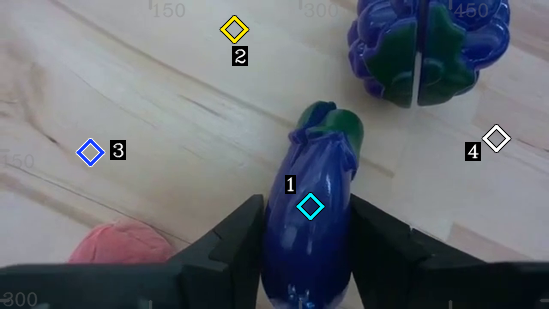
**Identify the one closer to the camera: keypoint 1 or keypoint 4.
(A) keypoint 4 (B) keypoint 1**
B

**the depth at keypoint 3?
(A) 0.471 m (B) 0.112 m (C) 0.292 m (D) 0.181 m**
B

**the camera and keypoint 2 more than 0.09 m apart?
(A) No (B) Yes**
B

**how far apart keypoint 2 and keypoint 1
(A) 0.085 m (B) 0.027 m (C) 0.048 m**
A

